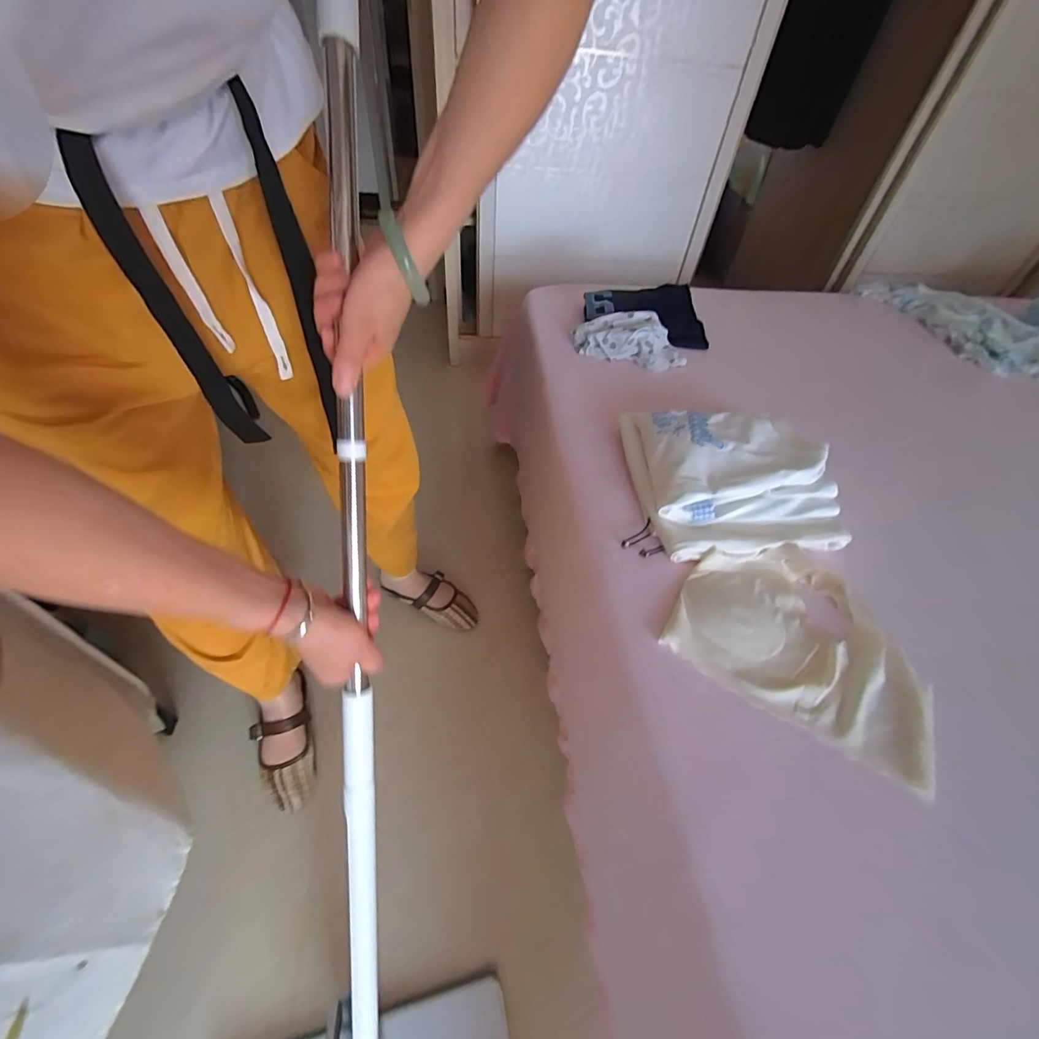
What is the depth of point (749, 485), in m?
0.594
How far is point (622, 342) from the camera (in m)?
0.894
